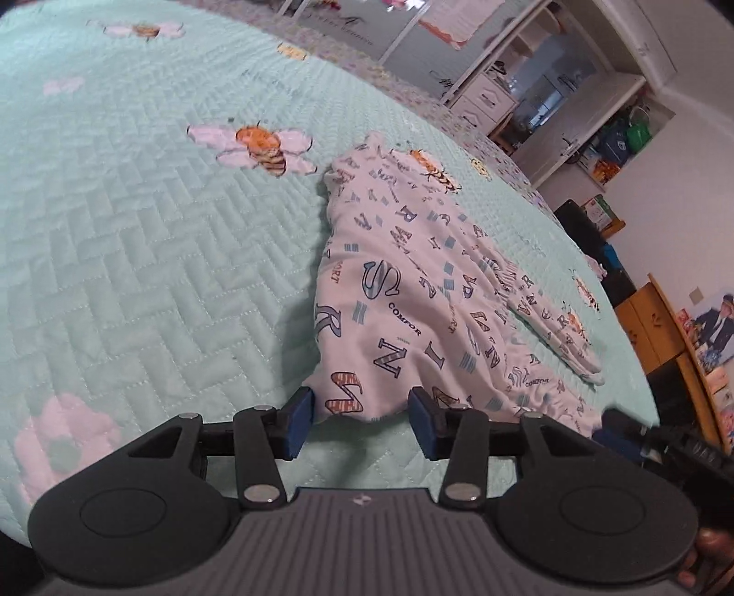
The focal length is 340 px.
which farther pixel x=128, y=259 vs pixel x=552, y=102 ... pixel x=552, y=102
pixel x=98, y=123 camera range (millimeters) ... 185
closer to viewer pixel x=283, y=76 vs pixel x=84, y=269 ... pixel x=84, y=269
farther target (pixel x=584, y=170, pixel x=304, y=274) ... pixel x=584, y=170
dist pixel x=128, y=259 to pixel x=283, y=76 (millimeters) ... 471
